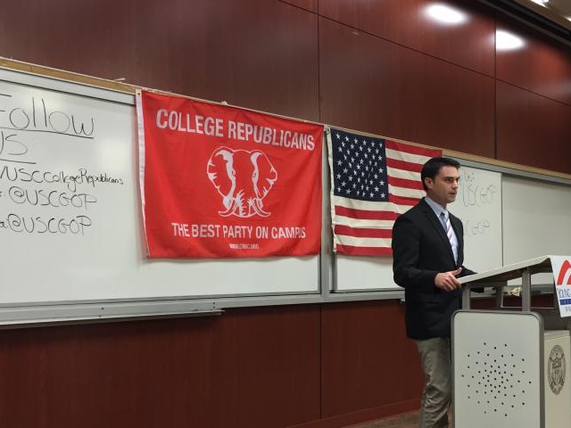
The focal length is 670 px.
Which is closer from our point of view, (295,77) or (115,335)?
(115,335)

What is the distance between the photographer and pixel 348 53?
5.06 metres

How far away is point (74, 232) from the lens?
3.40 metres

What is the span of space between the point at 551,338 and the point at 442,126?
3.27 m

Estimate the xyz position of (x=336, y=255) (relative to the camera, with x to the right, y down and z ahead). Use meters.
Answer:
(0.37, 0.30, 4.85)

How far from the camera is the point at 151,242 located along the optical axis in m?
3.71

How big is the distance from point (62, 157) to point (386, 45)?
3020 mm

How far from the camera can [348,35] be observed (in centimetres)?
508

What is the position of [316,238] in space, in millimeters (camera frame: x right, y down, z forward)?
(213, 170, 4647)

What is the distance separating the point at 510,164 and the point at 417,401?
2.66 meters

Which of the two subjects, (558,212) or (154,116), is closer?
(154,116)

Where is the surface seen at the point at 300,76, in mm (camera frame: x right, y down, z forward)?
(102, -963, 4684)

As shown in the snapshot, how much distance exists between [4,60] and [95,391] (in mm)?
1727

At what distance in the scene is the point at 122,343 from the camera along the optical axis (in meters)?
3.61

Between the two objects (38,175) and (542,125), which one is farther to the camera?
(542,125)

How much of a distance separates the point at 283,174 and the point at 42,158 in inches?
65.9

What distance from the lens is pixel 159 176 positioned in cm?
376

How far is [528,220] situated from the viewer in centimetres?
706

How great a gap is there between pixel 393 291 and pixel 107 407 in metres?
2.59

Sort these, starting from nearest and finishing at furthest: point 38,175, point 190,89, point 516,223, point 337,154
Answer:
1. point 38,175
2. point 190,89
3. point 337,154
4. point 516,223

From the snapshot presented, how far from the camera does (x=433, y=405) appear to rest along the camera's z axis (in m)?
3.22

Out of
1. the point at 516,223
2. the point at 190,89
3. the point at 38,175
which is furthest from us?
the point at 516,223

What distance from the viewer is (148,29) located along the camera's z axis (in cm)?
382
